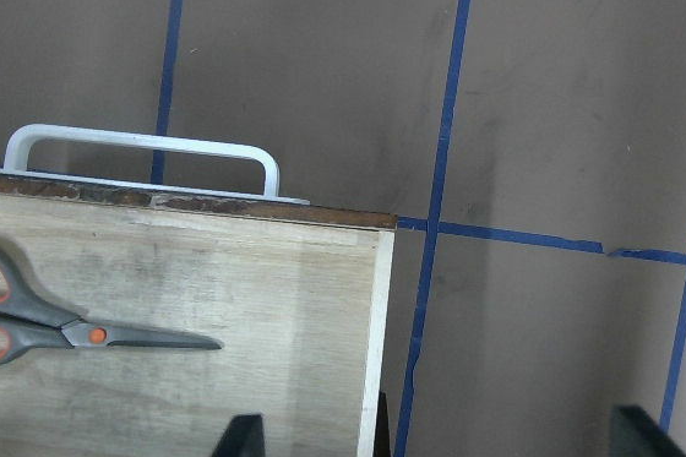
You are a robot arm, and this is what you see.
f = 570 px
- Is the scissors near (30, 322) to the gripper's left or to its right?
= left
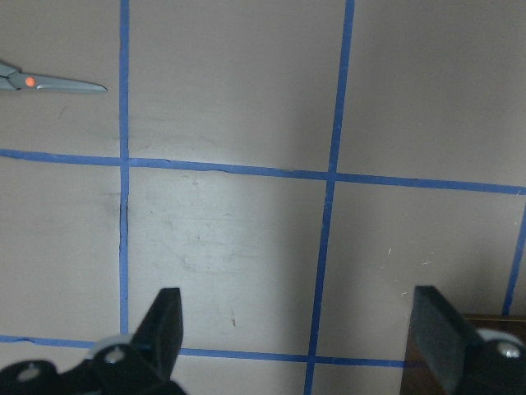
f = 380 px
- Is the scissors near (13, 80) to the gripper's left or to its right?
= left
